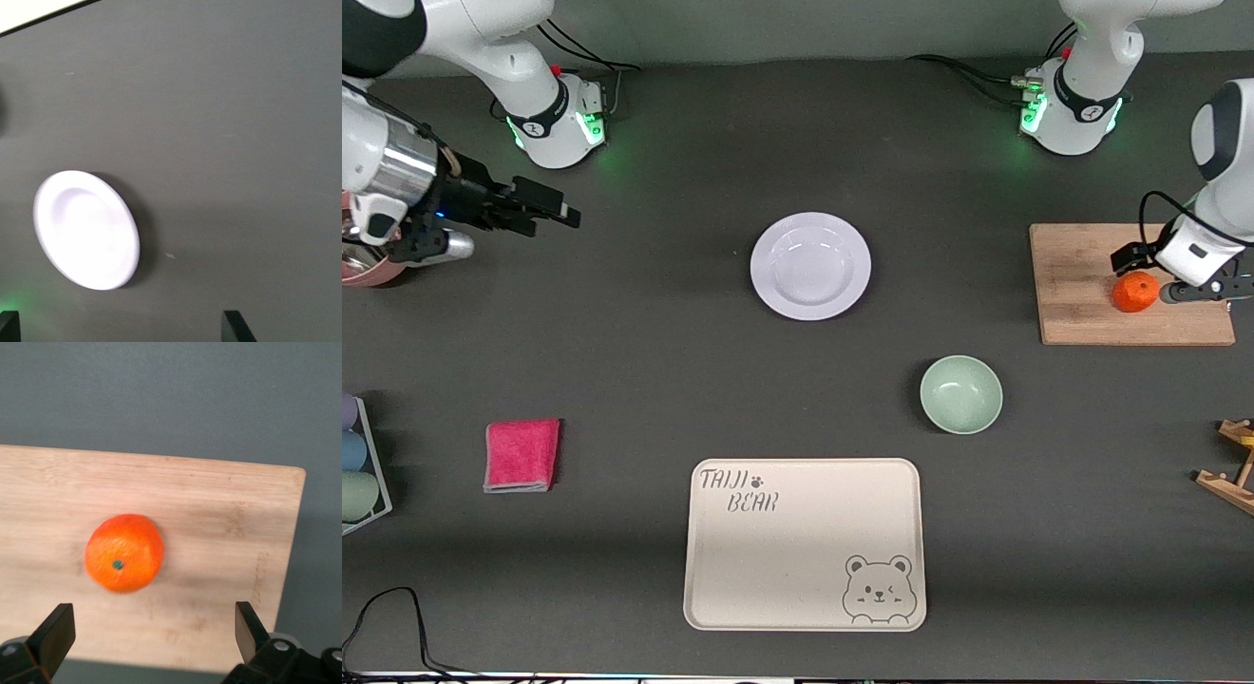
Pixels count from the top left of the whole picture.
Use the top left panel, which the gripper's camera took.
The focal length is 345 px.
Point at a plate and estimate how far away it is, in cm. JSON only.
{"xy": [86, 229], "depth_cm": 62.5}
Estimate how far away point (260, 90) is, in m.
0.413
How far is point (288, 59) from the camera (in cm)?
38.8
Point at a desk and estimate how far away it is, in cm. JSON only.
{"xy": [276, 147], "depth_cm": 42.3}
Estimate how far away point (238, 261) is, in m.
0.497
